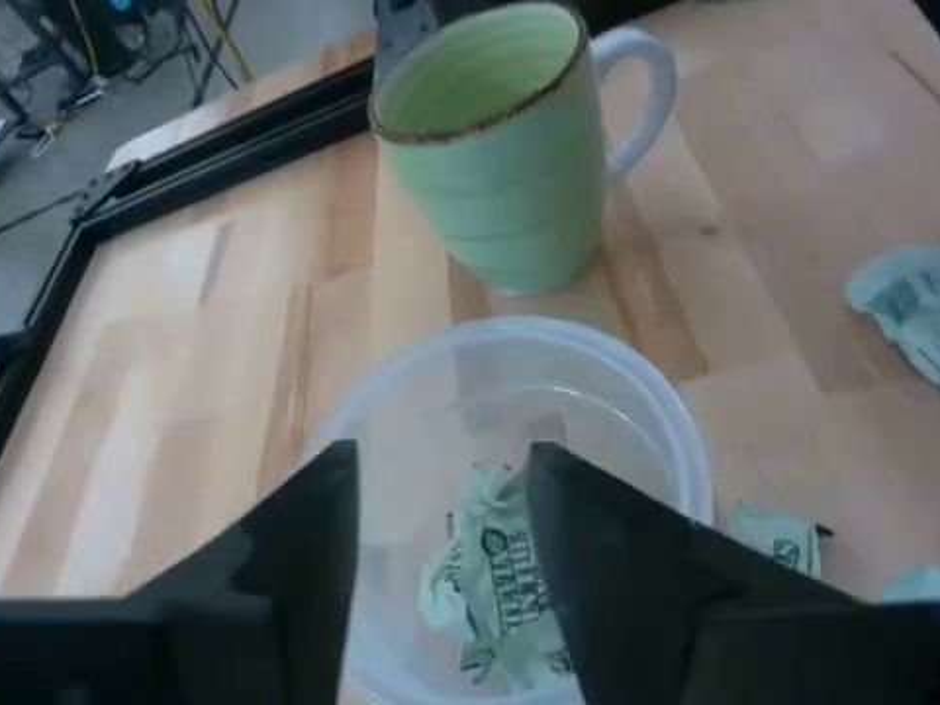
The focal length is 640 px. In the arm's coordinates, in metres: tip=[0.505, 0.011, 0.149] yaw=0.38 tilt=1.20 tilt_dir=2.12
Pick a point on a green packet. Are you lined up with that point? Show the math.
Green packet: pixel (490, 576)
Going straight down, the gripper lands at: (538, 622)
Gap right in the picture ≈ -0.009 m
Gap up in the picture ≈ 0.012 m
Picture right, in the arm's axes = (cos(yaw), sin(yaw)) = (cos(0.38), sin(0.38)) = (0.929, 0.371)
Picture up, in the arm's axes = (-sin(yaw), cos(yaw)) = (-0.371, 0.929)
Move = gap right * picture right + gap up * picture up = -0.009 * (0.929, 0.371) + 0.012 * (-0.371, 0.929) = (-0.013, 0.008) m
Target = tip + move = (0.505, 0.011) + (-0.013, 0.008) = (0.492, 0.019) m
Length of the move = sqrt((-0.013)^2 + 0.008^2) = 0.015 m
Lined up (within 0.02 m)? 0.015 < 0.02, so yes
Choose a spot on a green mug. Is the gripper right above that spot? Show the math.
Green mug: pixel (500, 145)
Going straight down, the gripper lands at: (538, 622)
Gap right in the picture ≈ 0.024 m (as if seen from straight overhead; perspective puts the point's pixel left of the landing spot)
Gap up in the picture ≈ 0.148 m
Picture right, in the arm's axes = (cos(yaw), sin(yaw)) = (cos(0.38), sin(0.38)) = (0.929, 0.371)
Picture up, in the arm's axes = (-sin(yaw), cos(yaw)) = (-0.371, 0.929)
Move = gap right * picture right + gap up * picture up = 0.024 * (0.929, 0.371) + 0.148 * (-0.371, 0.929) = (-0.033, 0.146) m
Target = tip + move = (0.505, 0.011) + (-0.033, 0.146) = (0.472, 0.157) m
Length of the move = sqrt((-0.033)^2 + 0.146^2) = 0.150 m
Lined up (within 0.02 m)? 0.150 >= 0.02, so no
